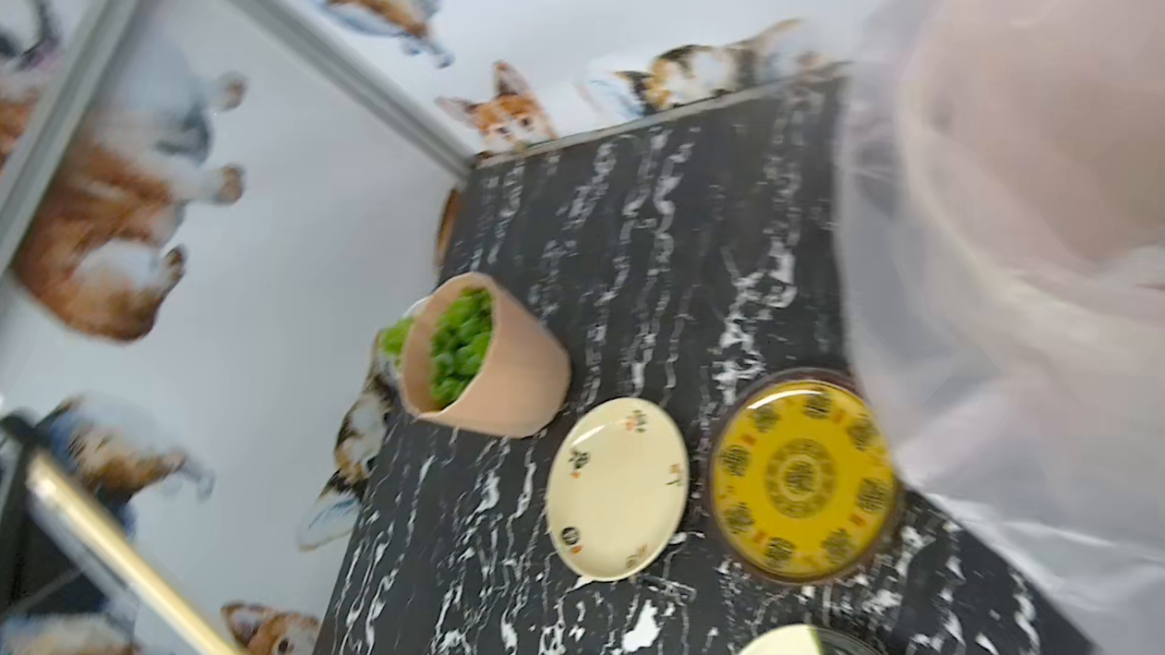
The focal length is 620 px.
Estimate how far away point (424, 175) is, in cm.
89.1
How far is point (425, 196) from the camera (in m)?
0.89
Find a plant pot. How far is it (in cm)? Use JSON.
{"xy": [510, 401], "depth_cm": 57.1}
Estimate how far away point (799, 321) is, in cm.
50.4
